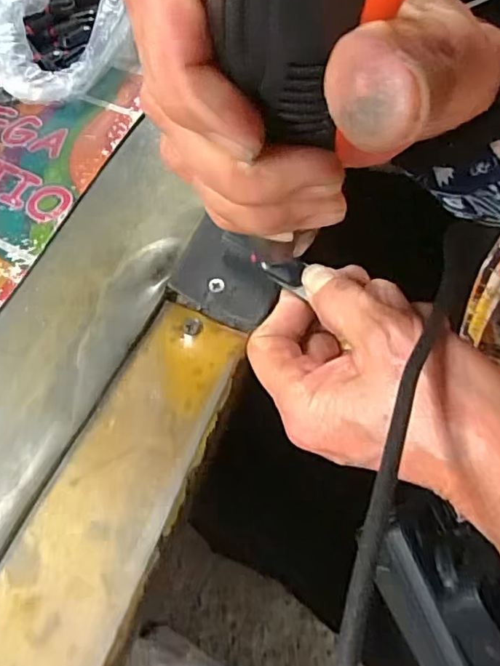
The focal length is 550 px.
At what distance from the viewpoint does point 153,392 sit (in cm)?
25.5

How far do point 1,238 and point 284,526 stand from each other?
31.3 cm

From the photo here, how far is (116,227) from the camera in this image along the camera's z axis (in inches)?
10.94

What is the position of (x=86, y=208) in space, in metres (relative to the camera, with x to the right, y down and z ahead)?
(-0.090, -0.072, 0.283)

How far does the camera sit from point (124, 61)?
0.314 metres

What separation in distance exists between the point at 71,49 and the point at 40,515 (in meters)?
0.256

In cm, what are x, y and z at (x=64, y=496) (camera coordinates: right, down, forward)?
(-7.7, 5.7, 24.4)

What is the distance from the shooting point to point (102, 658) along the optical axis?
0.229m

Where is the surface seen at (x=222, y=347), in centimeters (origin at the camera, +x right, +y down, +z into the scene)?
(-1.5, 0.0, 26.0)

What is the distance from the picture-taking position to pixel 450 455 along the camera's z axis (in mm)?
193

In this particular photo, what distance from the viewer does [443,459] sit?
0.195m

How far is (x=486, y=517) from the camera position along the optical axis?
197 mm

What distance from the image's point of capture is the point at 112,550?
23.8cm

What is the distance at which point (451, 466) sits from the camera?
195mm

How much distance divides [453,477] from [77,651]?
144mm

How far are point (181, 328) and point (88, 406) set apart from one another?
0.052 m
